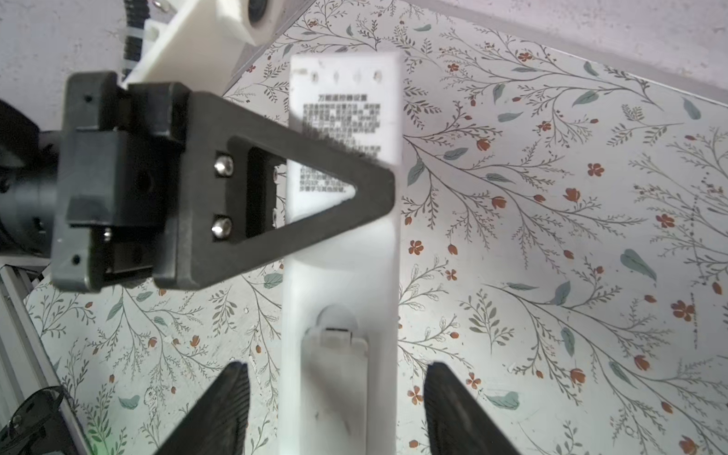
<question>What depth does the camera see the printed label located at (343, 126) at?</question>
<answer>0.123 m</answer>
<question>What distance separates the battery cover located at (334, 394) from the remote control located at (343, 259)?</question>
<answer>0.047 m</answer>
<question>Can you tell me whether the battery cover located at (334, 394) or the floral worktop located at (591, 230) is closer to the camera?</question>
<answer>the battery cover</answer>
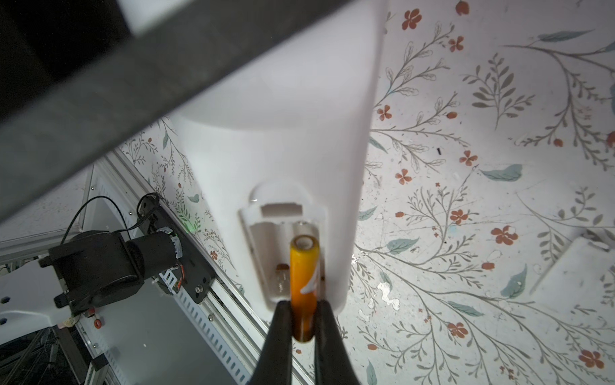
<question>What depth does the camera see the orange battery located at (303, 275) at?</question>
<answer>0.076 m</answer>
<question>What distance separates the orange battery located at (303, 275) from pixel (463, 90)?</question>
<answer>0.212 m</answer>
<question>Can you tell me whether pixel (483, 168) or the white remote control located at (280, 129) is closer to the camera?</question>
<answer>the white remote control located at (280, 129)</answer>
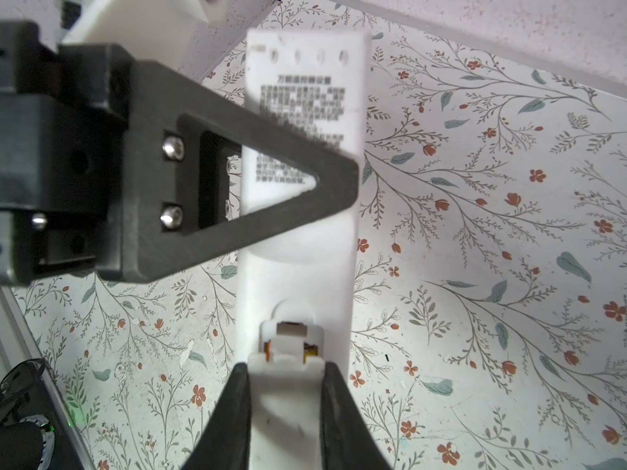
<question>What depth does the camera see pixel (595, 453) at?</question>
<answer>0.249 m</answer>
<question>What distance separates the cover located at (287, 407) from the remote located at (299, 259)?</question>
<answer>0.047 m</answer>
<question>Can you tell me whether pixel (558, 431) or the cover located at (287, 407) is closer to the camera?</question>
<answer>the cover located at (287, 407)</answer>
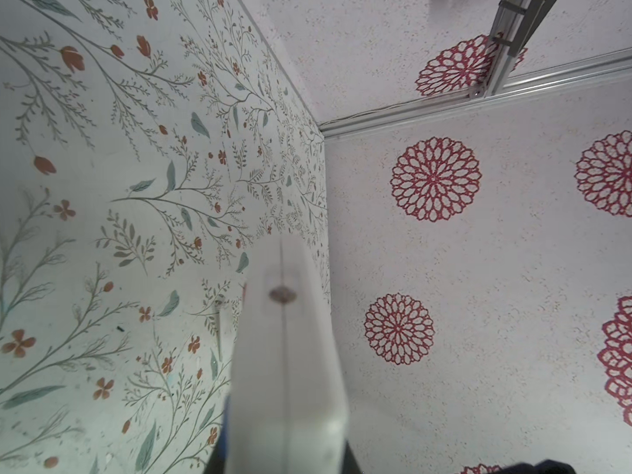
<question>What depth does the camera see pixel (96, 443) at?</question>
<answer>0.177 m</answer>
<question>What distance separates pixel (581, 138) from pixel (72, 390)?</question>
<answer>0.970 m</answer>
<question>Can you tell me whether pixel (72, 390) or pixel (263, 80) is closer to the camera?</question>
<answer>pixel (72, 390)</answer>
